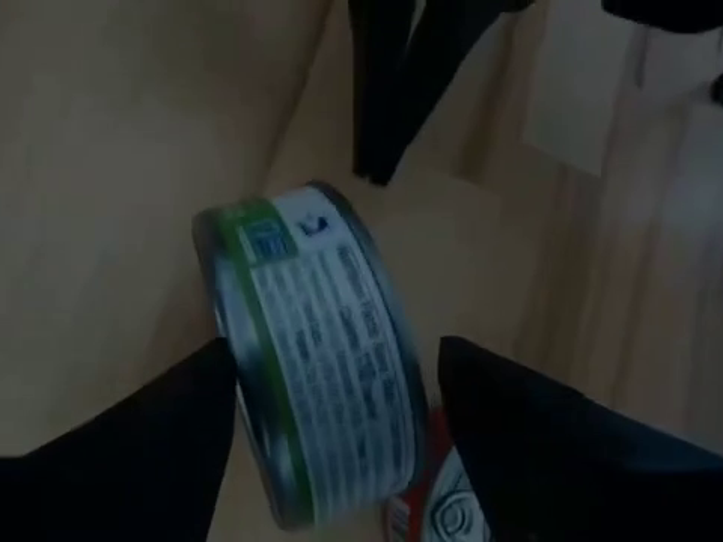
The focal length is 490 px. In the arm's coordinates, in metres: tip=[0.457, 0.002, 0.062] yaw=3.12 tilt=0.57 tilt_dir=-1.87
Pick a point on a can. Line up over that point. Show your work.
Can: pixel (312, 325)
Going straight down, the gripper lands at: (340, 358)
Offset right in the picture ≈ -0.010 m
Offset up in the picture ≈ 0.007 m
Picture right, in the arm's axes = (cos(yaw), sin(yaw)) = (cos(3.12), sin(3.12)) = (-1.000, 0.022)
Picture up, in the arm's axes = (-sin(yaw), cos(yaw)) = (-0.022, -1.000)
Move = offset right · picture right + offset up · picture up = -0.010 · (-1.000, 0.022) + 0.007 · (-0.022, -1.000) = (0.010, -0.007) m
Goal = tip + move = (0.457, 0.002) + (0.010, -0.007) = (0.467, -0.005) m
Distance to move = √(0.010² + (-0.007)²) = 0.012 m
Lined up to begin with (within 0.02 m)? 0.012 < 0.02, so yes
